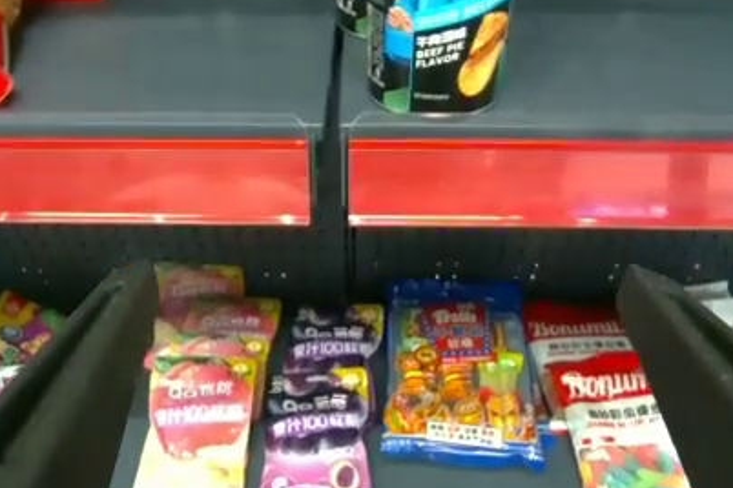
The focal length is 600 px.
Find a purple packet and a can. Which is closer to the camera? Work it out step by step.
Purple packet: at (318, 417), depth ≈ 62.5 cm
Can: at (440, 11), depth ≈ 24.8 cm
Comparison: 24.8 < 62.5
Closer: can
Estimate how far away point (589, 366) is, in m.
0.639
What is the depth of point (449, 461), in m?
0.596
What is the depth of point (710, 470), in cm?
9.4
